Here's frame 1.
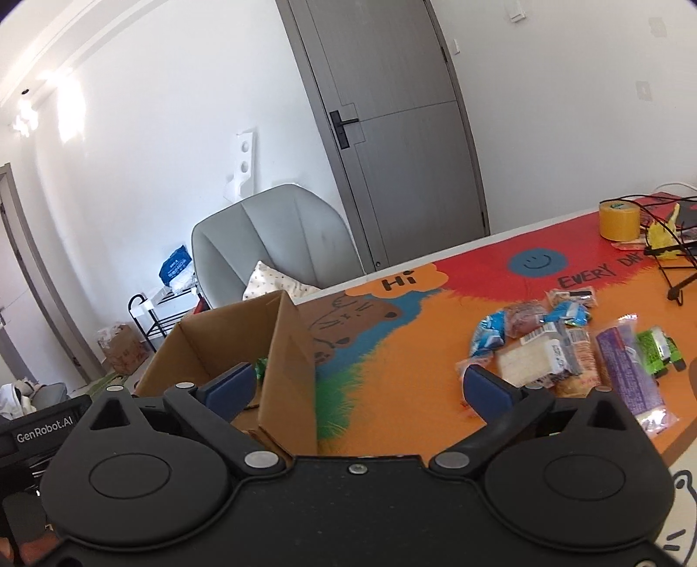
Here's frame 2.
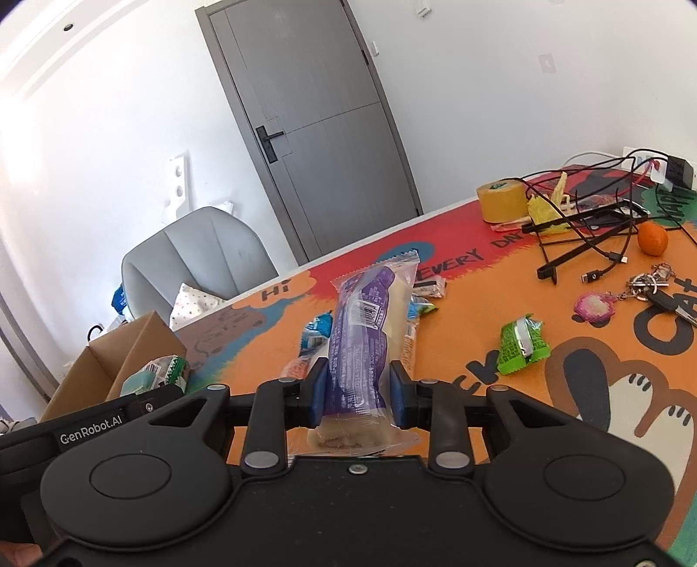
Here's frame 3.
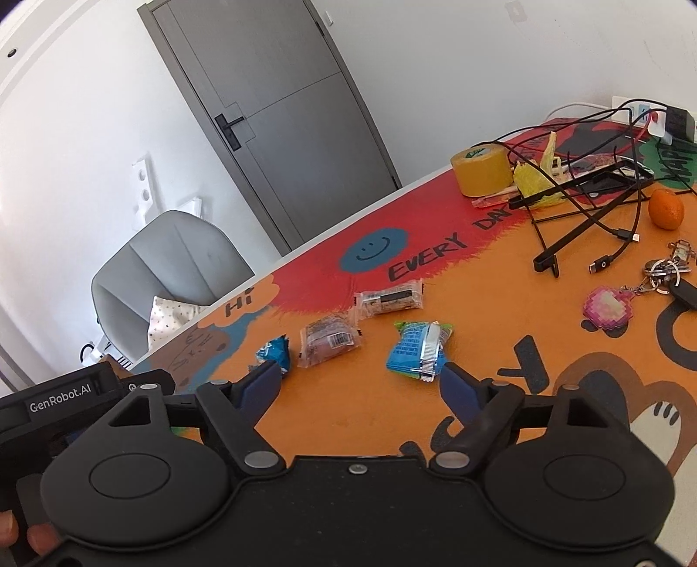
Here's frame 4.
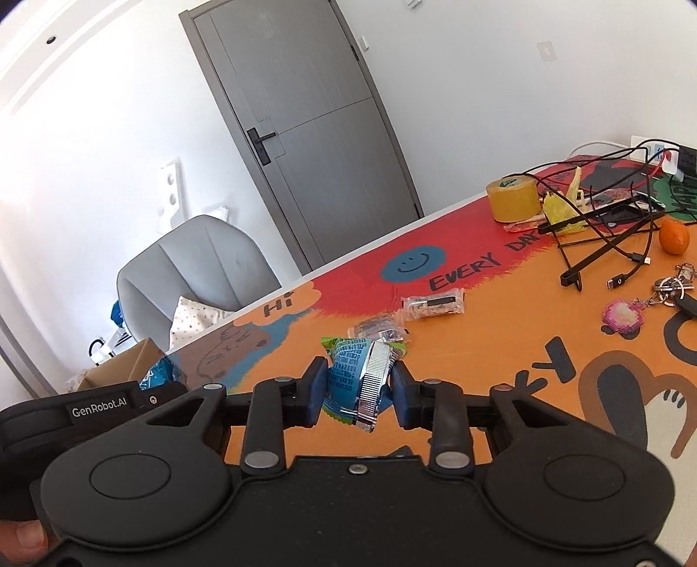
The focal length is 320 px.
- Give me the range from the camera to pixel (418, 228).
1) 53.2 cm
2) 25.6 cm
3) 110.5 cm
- 1
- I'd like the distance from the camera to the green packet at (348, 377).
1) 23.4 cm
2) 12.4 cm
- 2
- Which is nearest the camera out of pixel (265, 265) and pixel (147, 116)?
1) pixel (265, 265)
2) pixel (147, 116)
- 1
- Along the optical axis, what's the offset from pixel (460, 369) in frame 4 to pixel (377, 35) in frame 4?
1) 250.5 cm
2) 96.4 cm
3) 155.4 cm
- 2
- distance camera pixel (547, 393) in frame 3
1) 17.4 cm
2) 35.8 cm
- 1
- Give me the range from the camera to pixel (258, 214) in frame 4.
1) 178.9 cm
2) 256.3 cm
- 1
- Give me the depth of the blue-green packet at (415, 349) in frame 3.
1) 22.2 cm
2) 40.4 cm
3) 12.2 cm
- 1
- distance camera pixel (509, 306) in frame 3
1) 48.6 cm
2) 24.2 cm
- 2
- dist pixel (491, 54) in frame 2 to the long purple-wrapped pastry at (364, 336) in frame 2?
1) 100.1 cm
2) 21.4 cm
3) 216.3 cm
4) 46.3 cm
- 1
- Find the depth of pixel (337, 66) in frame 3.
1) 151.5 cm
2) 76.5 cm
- 1
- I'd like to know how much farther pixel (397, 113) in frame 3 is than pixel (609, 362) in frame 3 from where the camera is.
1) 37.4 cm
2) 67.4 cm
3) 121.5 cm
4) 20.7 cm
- 3
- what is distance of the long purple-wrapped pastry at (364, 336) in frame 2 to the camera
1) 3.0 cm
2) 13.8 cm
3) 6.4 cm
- 2
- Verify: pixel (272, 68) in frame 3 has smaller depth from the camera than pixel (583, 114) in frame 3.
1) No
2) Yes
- 1
